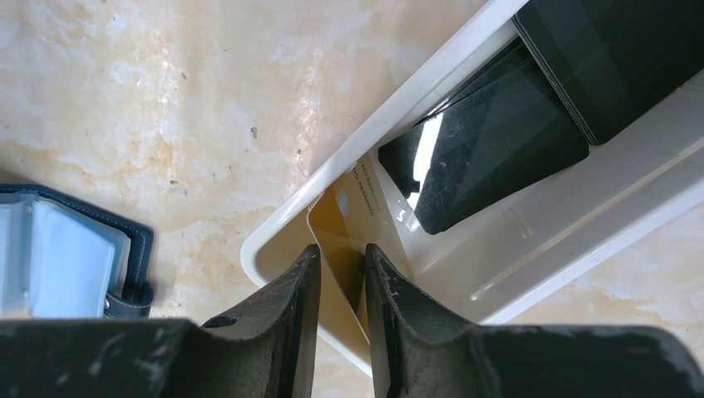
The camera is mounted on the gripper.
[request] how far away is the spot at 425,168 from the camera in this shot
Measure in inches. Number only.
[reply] 6.9
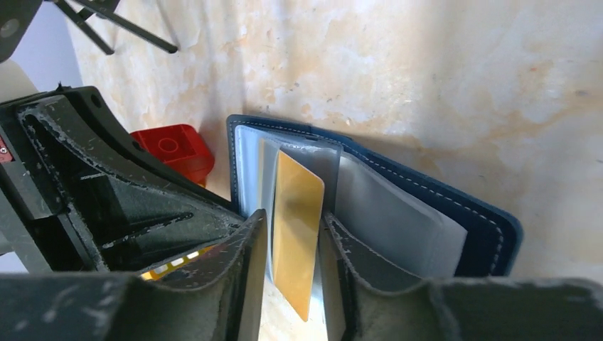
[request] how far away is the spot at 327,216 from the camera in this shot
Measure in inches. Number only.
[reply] 5.1
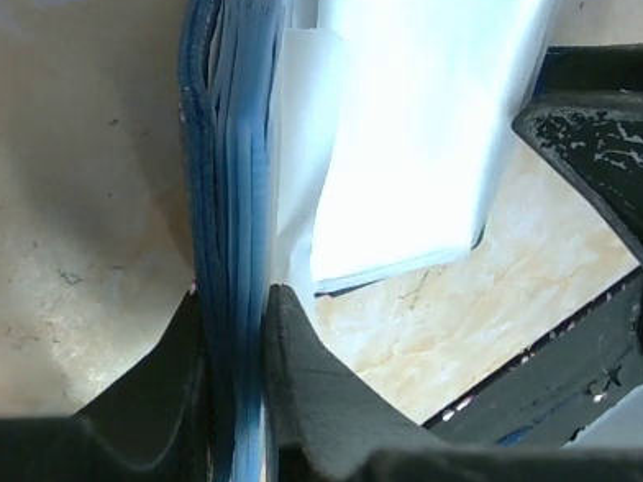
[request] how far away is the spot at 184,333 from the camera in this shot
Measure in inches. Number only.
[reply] 4.6
